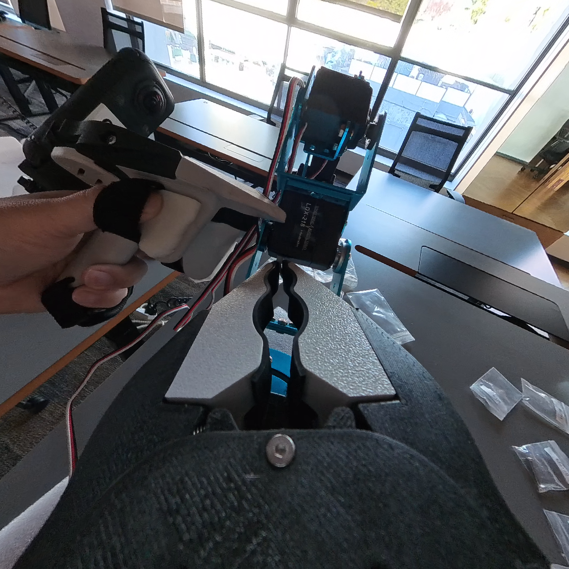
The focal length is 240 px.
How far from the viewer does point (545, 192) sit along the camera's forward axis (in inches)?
83.25

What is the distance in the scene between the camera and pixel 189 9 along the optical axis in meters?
2.936

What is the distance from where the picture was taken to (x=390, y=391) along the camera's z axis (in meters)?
0.066

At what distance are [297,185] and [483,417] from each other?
32.9 cm

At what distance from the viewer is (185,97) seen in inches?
132.78

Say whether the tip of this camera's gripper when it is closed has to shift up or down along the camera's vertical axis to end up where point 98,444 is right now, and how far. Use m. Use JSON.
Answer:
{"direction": "down", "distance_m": 0.050}

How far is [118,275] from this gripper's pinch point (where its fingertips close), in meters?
0.109

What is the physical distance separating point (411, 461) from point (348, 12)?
367.9 cm

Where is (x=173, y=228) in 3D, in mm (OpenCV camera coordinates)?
(-62, -31, 133)

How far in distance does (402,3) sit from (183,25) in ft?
8.328

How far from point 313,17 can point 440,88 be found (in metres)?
1.529

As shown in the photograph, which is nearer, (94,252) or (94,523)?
(94,523)

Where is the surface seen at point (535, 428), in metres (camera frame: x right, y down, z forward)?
(0.289, 0.165, 0.275)

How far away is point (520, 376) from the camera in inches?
12.51

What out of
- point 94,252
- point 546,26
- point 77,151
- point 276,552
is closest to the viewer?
point 276,552

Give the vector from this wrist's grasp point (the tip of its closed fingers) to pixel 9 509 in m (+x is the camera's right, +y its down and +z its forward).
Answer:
(-0.187, 0.167, 0.010)

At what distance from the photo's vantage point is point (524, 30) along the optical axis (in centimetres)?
202.5

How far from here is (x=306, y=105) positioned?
0.147 meters

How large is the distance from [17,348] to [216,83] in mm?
4150

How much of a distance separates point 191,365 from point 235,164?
1653 millimetres

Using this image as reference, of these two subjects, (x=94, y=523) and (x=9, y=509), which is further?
(x=9, y=509)

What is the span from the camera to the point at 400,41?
234.9cm

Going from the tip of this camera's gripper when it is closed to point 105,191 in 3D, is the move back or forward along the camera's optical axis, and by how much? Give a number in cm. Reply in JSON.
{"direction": "back", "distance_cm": 3.0}

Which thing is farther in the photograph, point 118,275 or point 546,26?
point 546,26

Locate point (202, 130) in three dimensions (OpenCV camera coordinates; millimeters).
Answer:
(-547, -1023, 1587)

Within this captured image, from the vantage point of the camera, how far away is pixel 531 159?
202.7cm

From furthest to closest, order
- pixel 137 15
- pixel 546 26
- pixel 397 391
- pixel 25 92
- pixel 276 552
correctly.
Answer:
1. pixel 137 15
2. pixel 25 92
3. pixel 546 26
4. pixel 397 391
5. pixel 276 552
